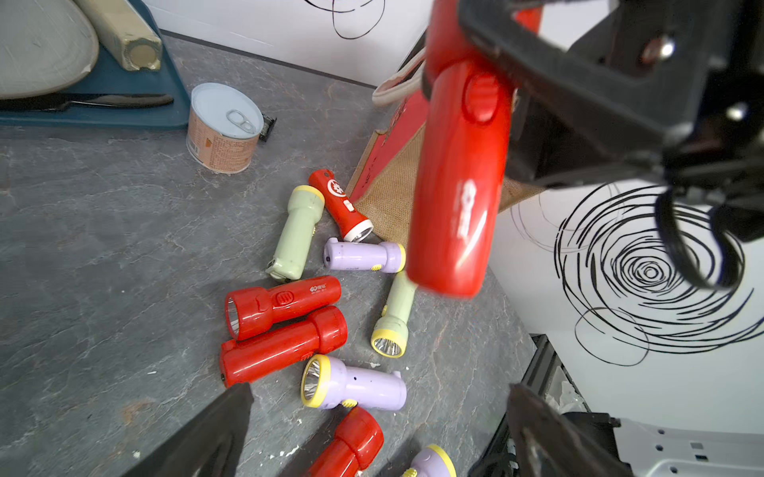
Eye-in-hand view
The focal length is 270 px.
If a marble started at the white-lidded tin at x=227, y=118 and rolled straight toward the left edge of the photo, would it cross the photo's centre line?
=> no
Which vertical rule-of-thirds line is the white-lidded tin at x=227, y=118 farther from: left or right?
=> right
